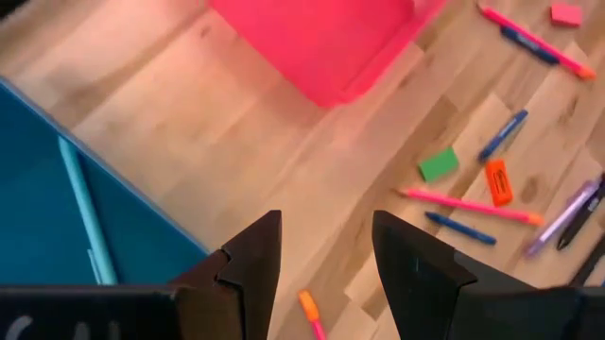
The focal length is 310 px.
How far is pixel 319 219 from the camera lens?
0.284 m

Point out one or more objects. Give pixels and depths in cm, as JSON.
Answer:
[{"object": "light blue stick", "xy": [87, 217], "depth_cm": 23.4}]

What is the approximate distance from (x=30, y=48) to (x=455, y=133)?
0.394m

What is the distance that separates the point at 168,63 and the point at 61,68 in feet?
0.267

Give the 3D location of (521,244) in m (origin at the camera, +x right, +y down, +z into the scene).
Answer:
(0.240, 0.079, 0.335)

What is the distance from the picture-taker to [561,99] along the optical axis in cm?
37.0

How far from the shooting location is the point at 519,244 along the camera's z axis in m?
0.334

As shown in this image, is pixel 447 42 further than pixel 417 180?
Yes

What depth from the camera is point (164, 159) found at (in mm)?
258

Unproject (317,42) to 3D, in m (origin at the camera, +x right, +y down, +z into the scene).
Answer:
(0.012, -0.127, 0.299)

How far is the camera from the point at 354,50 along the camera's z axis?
30.9 cm

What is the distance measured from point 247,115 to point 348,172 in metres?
0.109

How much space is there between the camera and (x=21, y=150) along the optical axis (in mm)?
232

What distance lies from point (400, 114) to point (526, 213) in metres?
0.181

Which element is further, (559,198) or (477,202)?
(559,198)

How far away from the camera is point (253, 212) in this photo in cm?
27.1

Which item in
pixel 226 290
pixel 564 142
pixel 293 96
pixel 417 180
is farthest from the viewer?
pixel 564 142

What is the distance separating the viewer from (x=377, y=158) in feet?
0.998
